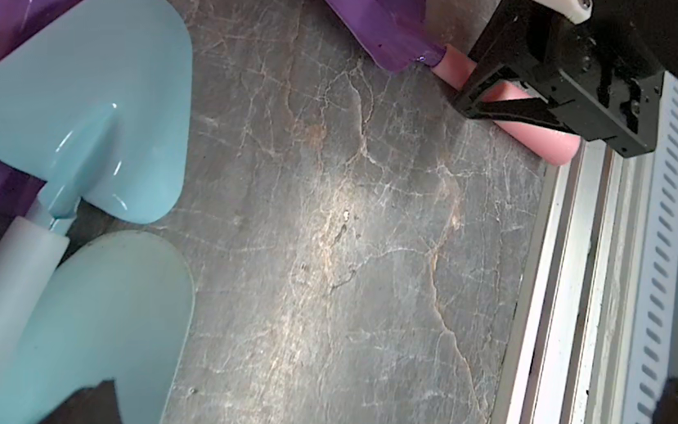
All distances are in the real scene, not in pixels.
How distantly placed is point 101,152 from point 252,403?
111 millimetres

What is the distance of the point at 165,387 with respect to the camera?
204 millimetres

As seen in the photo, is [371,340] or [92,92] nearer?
[92,92]

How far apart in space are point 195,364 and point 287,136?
9.5 cm

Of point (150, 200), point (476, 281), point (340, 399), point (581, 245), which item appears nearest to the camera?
point (150, 200)

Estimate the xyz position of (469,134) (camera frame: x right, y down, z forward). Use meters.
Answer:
(0.076, -0.043, 0.312)

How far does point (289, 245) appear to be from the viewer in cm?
25.4

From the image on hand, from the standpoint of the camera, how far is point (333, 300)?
0.263 metres

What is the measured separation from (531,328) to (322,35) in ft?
0.632

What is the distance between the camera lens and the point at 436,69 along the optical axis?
0.297 meters

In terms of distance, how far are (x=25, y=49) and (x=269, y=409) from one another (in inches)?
6.21

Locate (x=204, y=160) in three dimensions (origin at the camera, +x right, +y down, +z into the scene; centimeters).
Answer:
(-5.6, -2.2, 23.8)

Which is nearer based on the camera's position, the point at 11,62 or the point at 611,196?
the point at 11,62

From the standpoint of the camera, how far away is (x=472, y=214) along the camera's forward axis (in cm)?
30.8

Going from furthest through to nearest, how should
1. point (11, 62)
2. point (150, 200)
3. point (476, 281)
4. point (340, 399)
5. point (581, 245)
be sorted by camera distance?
point (581, 245), point (476, 281), point (340, 399), point (150, 200), point (11, 62)

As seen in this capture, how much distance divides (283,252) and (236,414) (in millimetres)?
60

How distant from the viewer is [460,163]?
1.007 feet

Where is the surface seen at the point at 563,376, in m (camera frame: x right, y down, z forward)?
(0.130, 0.085, 0.331)

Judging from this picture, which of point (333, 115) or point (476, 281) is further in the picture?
point (476, 281)

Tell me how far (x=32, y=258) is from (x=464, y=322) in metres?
0.202

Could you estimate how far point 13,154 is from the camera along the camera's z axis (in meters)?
0.181

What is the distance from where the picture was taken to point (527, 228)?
0.329m

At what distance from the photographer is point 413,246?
287mm
